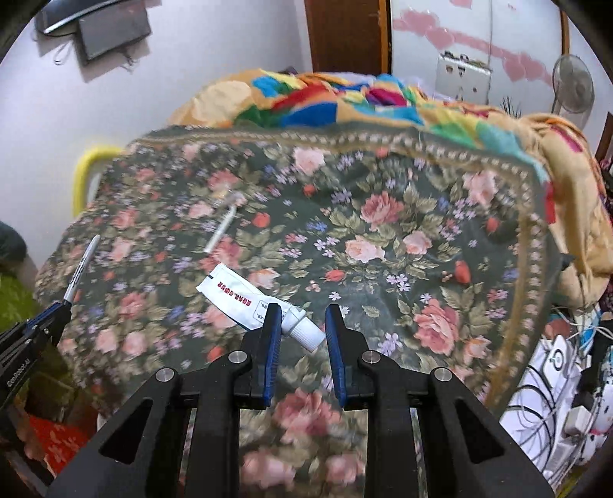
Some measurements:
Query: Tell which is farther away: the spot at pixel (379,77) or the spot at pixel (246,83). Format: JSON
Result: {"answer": "spot at pixel (379,77)"}
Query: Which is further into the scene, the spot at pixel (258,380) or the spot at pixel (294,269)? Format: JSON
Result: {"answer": "spot at pixel (294,269)"}
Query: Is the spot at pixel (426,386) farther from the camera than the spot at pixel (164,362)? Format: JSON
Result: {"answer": false}
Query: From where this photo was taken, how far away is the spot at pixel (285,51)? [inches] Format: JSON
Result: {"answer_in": 67.2}
